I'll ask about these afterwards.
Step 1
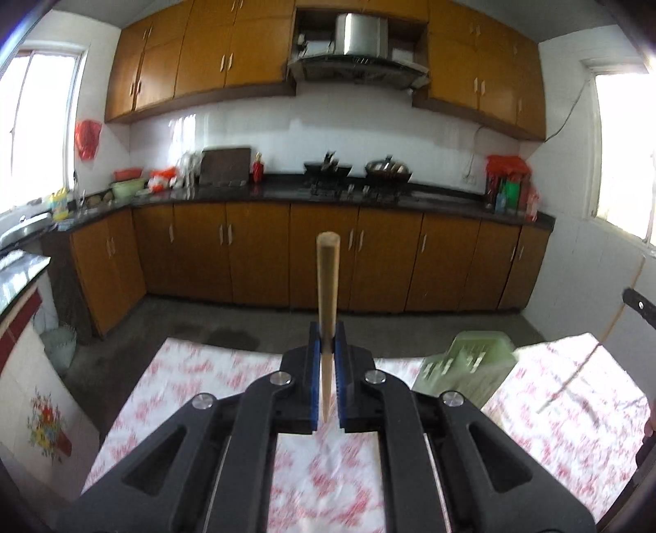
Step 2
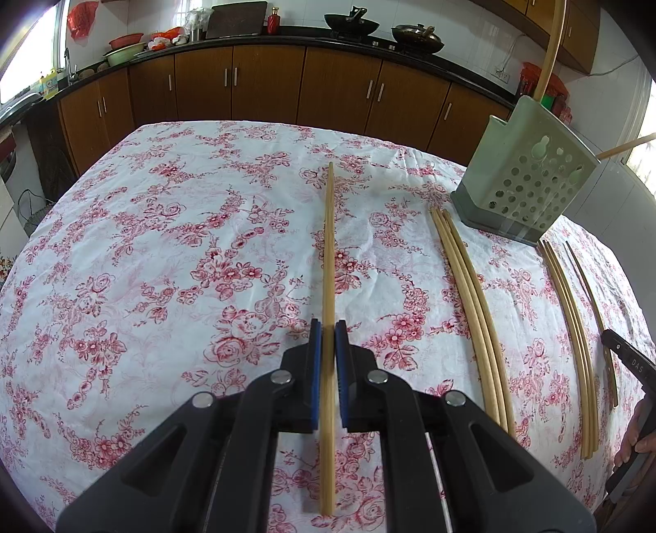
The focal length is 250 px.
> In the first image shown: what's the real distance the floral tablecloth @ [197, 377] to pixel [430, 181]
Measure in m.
~1.95 m
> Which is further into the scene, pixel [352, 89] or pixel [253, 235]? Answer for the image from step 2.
pixel [352, 89]
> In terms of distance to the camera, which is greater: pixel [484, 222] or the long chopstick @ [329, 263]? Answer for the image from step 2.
pixel [484, 222]
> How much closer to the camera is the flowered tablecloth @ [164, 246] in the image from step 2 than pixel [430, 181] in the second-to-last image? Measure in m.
1.62 m
